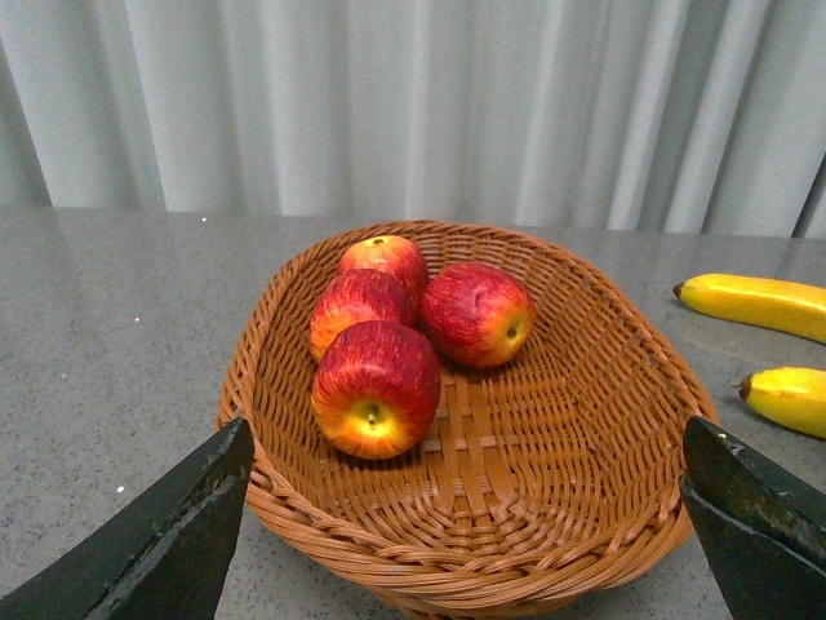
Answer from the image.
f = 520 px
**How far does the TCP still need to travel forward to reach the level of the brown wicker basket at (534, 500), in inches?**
Approximately 3.9 inches.

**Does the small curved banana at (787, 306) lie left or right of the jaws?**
My answer: right.

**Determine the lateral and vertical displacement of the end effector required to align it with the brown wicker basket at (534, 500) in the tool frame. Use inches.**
The gripper should go 2.1 inches right and 5.4 inches down.

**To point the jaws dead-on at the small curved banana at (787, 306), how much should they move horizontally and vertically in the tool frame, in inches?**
To line the gripper up with the small curved banana at (787, 306) in its own frame, it should move 12.0 inches right and 5.3 inches down.

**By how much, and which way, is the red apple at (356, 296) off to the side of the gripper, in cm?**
Close to 4.2 centimeters left.

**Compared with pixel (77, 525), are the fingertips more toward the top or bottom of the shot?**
The fingertips are nearer the top of the shot than pixel (77, 525).

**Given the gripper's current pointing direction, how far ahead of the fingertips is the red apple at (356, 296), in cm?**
19.5 centimeters ahead.

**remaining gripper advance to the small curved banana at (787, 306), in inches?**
11.6 inches forward.

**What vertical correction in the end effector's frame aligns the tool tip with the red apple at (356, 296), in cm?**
In the gripper's own frame, the vertical correction needed to align with the red apple at (356, 296) is 7.3 centimeters down.

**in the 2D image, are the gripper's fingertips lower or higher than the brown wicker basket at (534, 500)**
The gripper's fingertips are higher in the 2D image.

